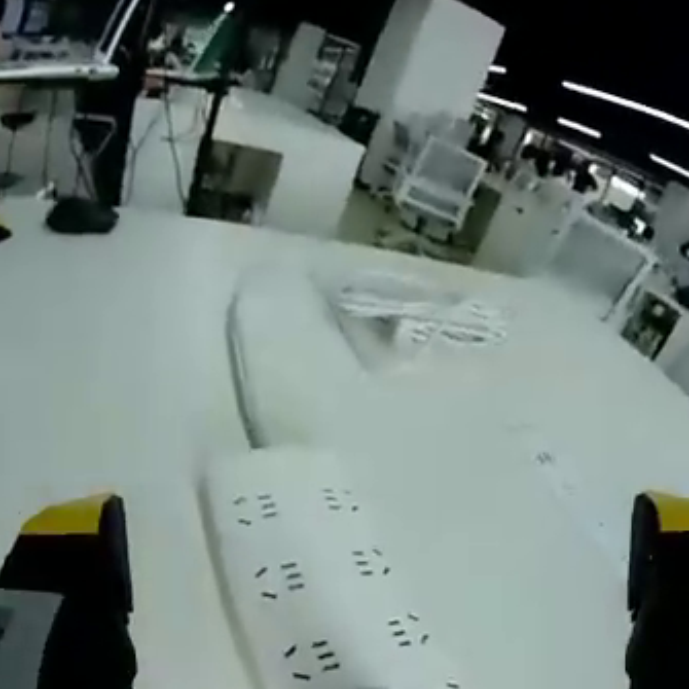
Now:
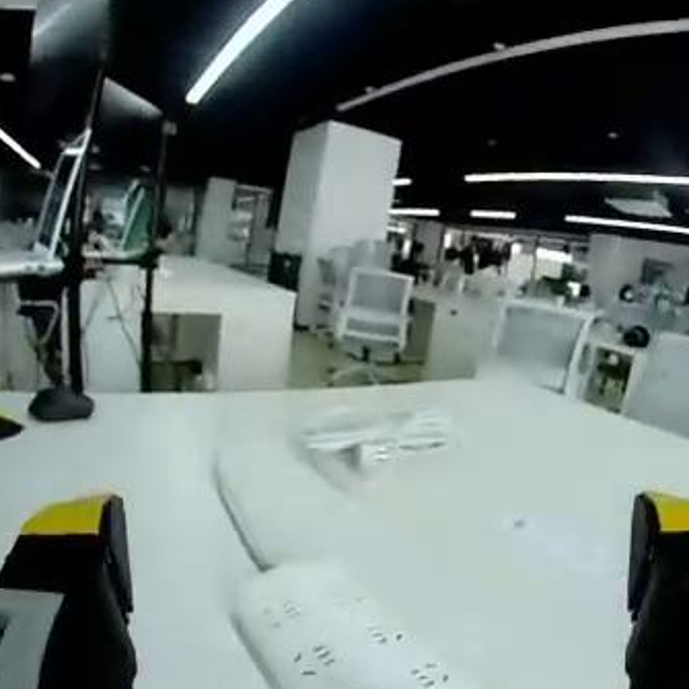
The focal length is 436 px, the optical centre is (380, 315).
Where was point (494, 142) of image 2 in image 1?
[599, 59]
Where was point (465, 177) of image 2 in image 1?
[562, 83]
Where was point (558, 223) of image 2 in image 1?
[640, 157]
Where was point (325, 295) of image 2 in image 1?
[394, 158]
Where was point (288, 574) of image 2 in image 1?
[279, 459]
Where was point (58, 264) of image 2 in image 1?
[112, 69]
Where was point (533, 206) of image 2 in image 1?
[620, 133]
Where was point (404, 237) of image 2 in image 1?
[486, 123]
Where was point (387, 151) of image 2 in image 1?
[489, 34]
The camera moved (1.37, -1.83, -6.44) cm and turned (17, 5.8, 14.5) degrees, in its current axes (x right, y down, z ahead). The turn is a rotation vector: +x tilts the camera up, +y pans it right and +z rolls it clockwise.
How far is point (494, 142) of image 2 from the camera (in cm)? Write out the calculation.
Match in image 1: (599, 59)
Lens distortion: too large to triangulate
Estimated depth ~ 429.1 cm
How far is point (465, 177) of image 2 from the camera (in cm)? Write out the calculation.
Match in image 1: (562, 83)
Lens distortion: too large to triangulate
Estimated depth ~ 467.1 cm
